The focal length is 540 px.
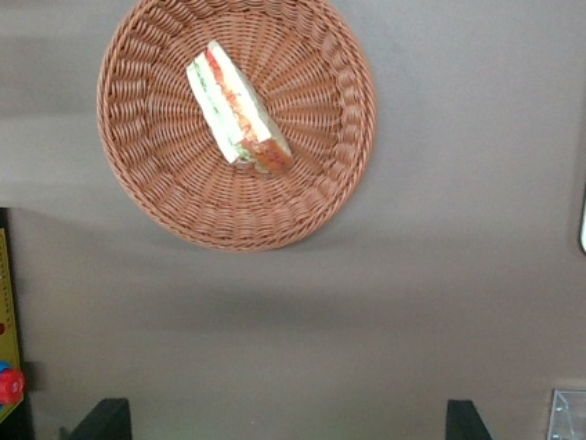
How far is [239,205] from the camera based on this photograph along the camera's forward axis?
0.631 metres

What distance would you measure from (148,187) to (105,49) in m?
0.161

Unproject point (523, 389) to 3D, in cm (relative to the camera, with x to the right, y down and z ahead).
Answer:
(30.3, 22.3, 67.6)

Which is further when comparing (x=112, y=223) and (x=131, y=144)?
(x=112, y=223)

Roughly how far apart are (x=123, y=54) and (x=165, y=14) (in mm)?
60

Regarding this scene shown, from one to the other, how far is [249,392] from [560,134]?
1.641ft

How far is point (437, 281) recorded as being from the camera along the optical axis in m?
0.651

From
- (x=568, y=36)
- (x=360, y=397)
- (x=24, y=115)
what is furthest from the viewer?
(x=360, y=397)

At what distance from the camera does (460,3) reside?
57.9 cm

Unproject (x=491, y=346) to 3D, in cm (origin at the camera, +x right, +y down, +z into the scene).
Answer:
(25.5, 16.2, 66.5)

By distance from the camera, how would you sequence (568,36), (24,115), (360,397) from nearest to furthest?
(568,36) < (24,115) < (360,397)

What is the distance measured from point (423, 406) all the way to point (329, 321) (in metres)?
0.173

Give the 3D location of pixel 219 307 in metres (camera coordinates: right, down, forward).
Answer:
(-0.092, 0.111, 0.678)

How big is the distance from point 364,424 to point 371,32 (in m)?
0.492

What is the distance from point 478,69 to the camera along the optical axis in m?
0.593

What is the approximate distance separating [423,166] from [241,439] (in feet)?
1.419

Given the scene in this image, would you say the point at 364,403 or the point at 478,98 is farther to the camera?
the point at 364,403

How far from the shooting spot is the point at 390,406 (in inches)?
27.30

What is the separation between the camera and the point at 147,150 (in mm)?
622

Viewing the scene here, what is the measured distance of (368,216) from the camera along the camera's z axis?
0.639 meters

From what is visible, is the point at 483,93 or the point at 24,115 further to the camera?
the point at 24,115

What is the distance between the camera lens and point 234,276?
0.667 meters

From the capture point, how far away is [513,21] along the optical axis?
22.78 inches
